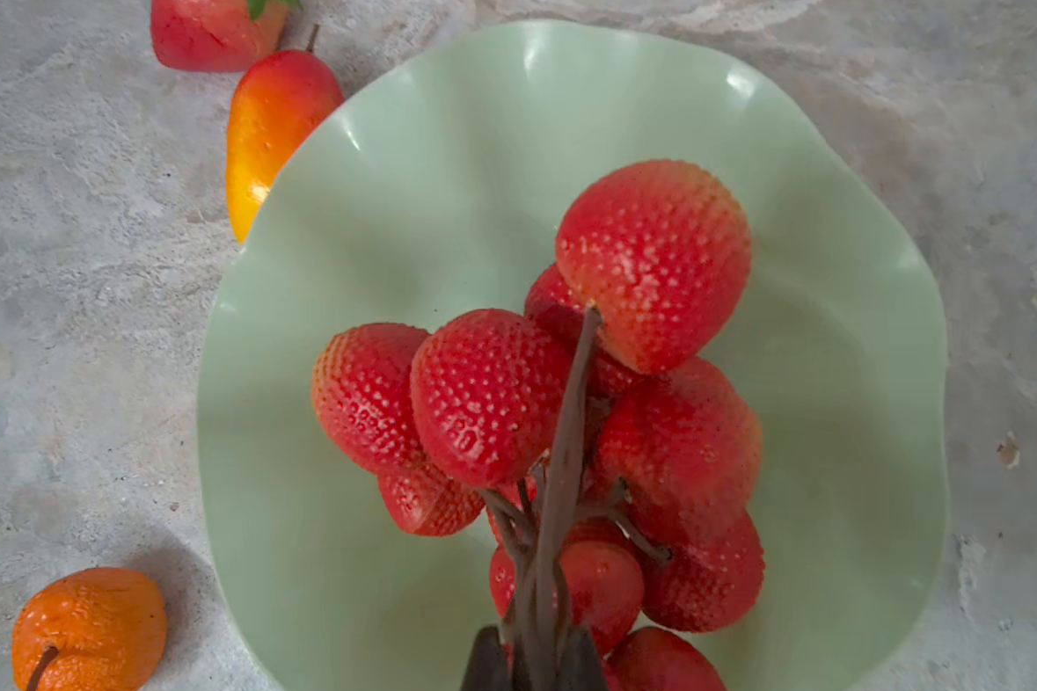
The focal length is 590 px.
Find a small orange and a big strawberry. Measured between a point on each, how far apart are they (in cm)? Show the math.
Small orange: pixel (90, 633), depth ≈ 21.8 cm
Big strawberry: pixel (682, 432), depth ≈ 13.0 cm
Offset in the image plane ≈ 21.9 cm
Depth offset = 21.8 - 13.0 = 8.8 cm
Straight-line distance = √(offset in the image plane² + depth offset²) = √(21.9² + 8.8²) = 23.6 cm
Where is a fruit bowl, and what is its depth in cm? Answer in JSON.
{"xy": [418, 201], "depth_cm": 23.8}
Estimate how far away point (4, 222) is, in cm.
29.5
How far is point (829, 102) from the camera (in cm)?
24.3
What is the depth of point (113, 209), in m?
0.287
